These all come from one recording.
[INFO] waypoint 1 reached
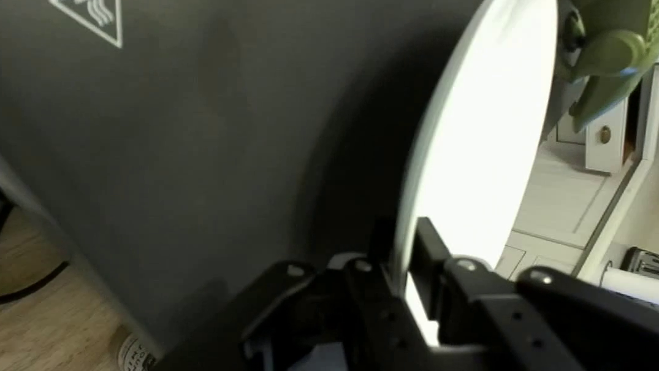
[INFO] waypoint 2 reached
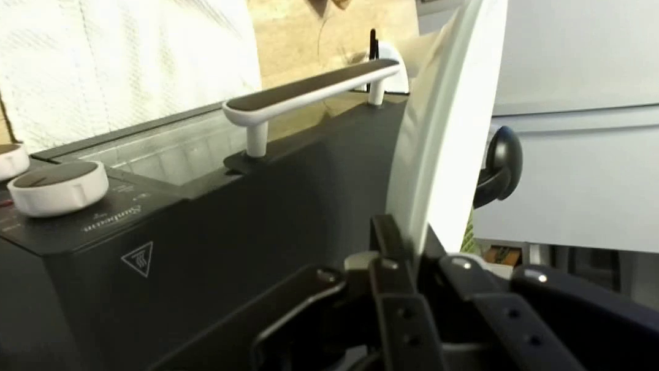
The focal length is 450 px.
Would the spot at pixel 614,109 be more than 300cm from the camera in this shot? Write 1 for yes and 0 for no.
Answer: 0
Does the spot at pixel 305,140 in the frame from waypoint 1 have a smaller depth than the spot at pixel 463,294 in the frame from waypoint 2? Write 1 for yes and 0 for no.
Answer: 0
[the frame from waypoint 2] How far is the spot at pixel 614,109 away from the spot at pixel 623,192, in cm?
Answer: 29.7cm
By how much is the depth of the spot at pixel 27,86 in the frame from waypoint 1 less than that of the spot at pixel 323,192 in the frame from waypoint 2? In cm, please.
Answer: 22.0cm
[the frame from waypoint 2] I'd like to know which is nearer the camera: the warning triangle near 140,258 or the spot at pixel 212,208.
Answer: the warning triangle near 140,258
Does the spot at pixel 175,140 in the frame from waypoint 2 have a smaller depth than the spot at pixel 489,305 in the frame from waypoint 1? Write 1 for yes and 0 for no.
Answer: 0
